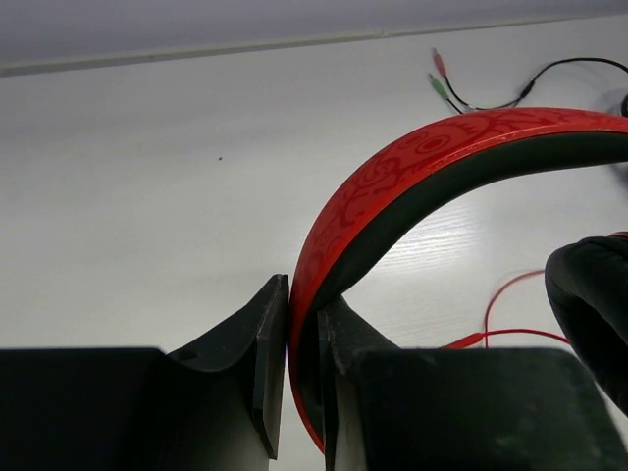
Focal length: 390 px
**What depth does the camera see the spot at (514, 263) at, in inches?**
19.4 in

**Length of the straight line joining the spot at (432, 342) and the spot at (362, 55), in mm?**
414 mm

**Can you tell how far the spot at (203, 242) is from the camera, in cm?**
47.1 cm

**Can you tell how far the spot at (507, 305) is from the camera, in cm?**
47.8 cm

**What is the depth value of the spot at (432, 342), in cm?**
45.9 cm

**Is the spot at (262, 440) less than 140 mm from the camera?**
yep

